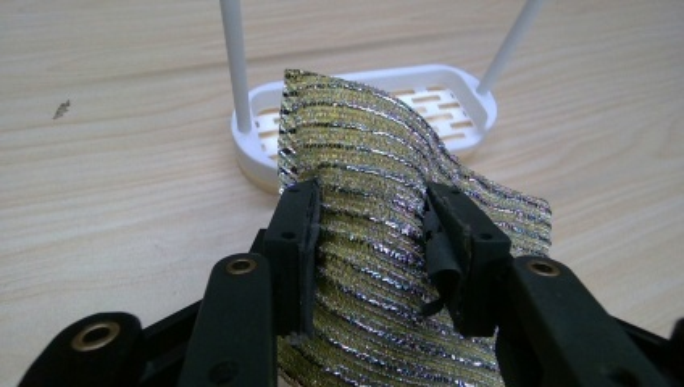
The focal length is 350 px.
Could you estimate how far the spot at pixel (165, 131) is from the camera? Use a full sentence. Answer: From the viewpoint of this photo, the spot at pixel (165, 131) is 21.4 cm away.
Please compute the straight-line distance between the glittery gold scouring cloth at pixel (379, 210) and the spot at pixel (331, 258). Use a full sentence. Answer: The distance from the glittery gold scouring cloth at pixel (379, 210) to the spot at pixel (331, 258) is 1.9 cm.
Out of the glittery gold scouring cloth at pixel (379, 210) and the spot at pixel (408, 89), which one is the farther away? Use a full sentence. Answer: Ranking the glittery gold scouring cloth at pixel (379, 210) and the spot at pixel (408, 89) by depth, the farther comes out as the spot at pixel (408, 89).
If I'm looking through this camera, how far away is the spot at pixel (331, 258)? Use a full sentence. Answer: The estimated depth of the spot at pixel (331, 258) from the camera is 9.2 cm.
